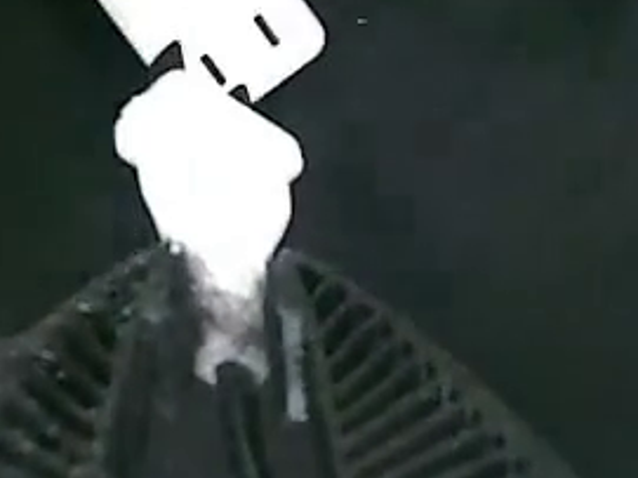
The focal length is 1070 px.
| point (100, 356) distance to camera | 110mm |
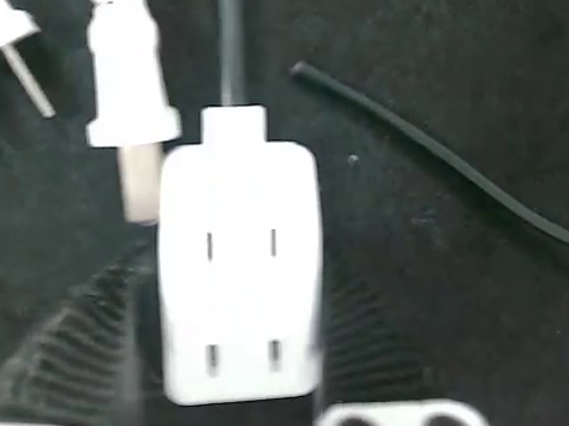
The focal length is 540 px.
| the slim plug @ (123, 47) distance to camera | 90mm |
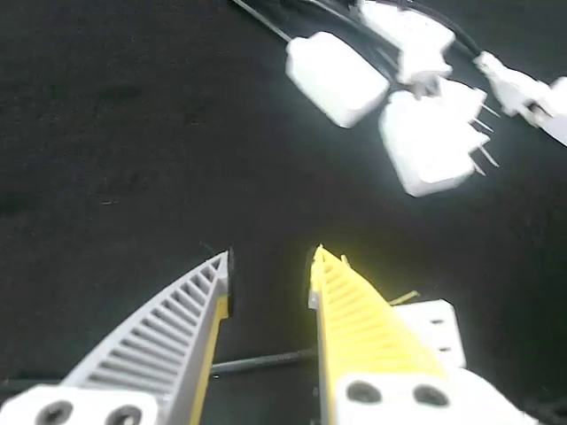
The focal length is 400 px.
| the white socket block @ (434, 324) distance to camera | 175mm |
